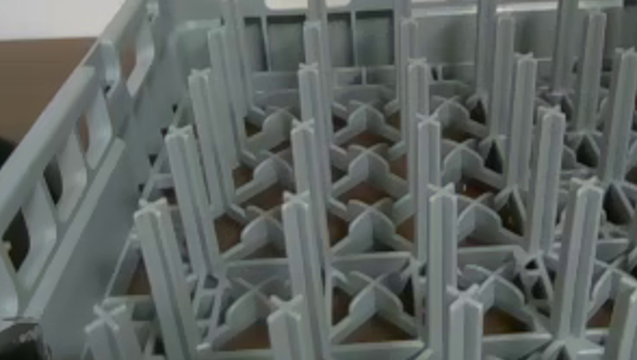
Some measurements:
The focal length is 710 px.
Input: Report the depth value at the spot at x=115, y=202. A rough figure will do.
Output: The camera is 36 centimetres from the spot at x=115, y=202.
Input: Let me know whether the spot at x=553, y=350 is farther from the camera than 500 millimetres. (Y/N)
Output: N
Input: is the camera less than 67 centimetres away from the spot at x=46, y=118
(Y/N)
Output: Y
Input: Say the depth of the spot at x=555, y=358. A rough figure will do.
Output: It's 28 centimetres away.
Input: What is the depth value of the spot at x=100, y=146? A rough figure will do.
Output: 35 centimetres or so.
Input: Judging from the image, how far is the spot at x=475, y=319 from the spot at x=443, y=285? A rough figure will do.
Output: Straight line: 6 centimetres.
